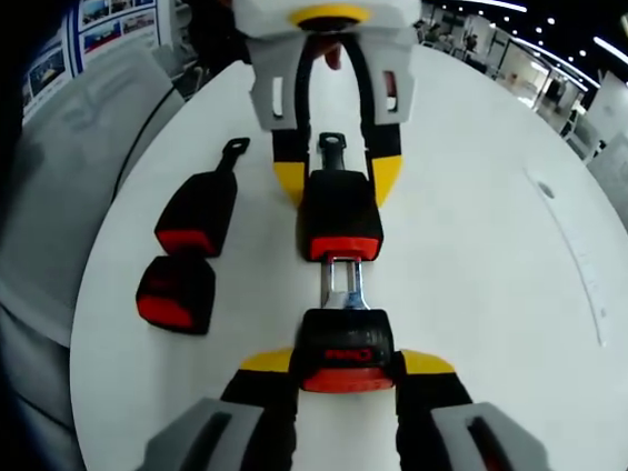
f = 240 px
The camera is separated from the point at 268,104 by five inches.
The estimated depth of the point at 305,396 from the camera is four inches.
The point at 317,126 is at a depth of eleven inches.
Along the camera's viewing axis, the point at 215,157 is nine inches out.
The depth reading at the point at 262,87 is five inches.
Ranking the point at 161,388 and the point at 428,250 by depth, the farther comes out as the point at 428,250.
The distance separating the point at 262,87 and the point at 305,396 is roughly seven inches.
